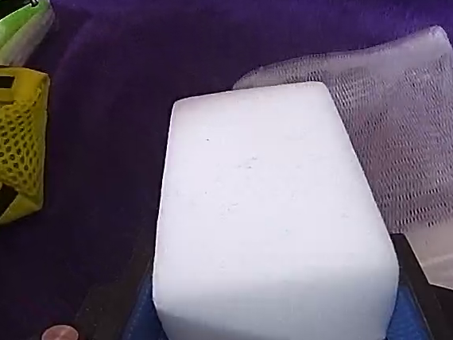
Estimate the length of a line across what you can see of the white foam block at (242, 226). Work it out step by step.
Actual span ≈ 4.9 cm
Opposite edges: (156, 237), (378, 209)
Span in the image = √((378 - 156)² + (237 - 209)²) = 224 px
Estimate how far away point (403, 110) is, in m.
0.165
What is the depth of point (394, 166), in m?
0.154
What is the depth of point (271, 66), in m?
0.206
